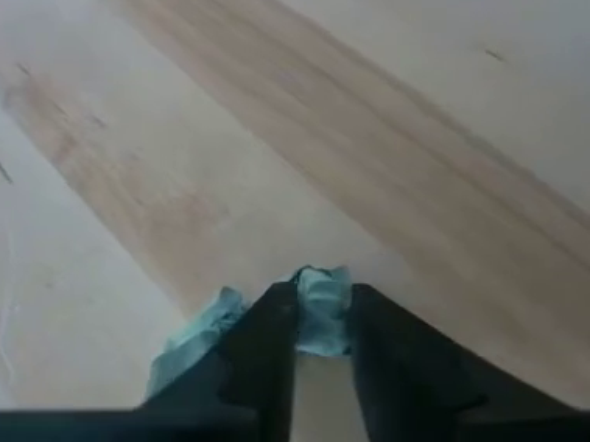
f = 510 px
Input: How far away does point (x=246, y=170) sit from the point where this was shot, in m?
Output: roughly 0.126 meters
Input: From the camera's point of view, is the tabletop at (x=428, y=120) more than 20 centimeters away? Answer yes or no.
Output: no
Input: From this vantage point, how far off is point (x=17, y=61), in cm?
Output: roughly 15.1 centimeters
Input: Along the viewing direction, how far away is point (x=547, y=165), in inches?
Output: roughly 4.4 inches
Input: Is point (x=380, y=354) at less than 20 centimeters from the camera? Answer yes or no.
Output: yes
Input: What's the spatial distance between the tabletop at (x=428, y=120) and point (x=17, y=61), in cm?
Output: roughly 12.3 centimeters
